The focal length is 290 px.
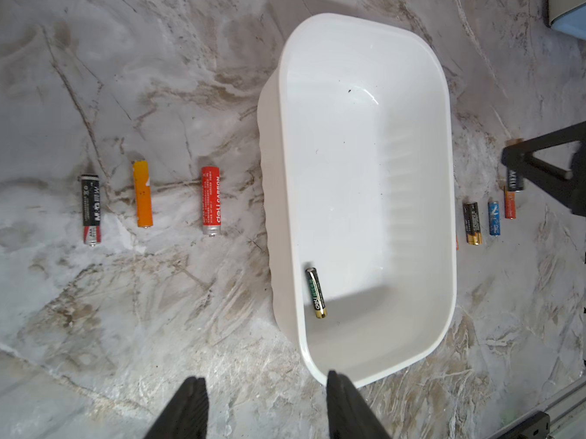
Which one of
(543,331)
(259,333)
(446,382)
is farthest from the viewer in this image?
(543,331)

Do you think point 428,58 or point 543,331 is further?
point 543,331

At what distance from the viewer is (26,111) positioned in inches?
6.55

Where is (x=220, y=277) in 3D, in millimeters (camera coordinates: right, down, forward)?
(-59, 44, 230)

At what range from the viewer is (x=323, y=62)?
0.847 feet

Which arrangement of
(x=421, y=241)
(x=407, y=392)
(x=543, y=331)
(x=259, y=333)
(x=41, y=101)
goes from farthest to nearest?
(x=543, y=331) → (x=407, y=392) → (x=421, y=241) → (x=259, y=333) → (x=41, y=101)

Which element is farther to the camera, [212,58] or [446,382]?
[446,382]

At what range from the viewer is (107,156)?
0.189 m

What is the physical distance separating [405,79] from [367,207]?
11.8 cm

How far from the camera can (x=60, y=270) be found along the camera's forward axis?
17.6 cm

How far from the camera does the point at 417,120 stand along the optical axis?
0.287 metres

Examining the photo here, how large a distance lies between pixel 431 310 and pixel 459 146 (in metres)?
0.209

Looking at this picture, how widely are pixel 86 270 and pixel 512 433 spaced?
0.589 meters

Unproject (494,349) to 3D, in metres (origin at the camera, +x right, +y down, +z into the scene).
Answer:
(0.280, 0.171, 0.432)

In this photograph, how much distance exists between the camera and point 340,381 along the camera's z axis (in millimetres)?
89

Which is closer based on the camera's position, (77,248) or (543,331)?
(77,248)

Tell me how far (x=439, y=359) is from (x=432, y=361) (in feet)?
0.045

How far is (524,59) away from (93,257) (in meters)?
0.586

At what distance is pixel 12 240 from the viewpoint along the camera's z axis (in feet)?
0.536

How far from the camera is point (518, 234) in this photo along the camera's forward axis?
0.457 m

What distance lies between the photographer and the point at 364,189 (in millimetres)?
302

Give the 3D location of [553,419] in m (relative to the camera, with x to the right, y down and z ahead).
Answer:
(0.436, 0.316, 0.526)

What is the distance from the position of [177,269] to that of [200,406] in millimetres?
145
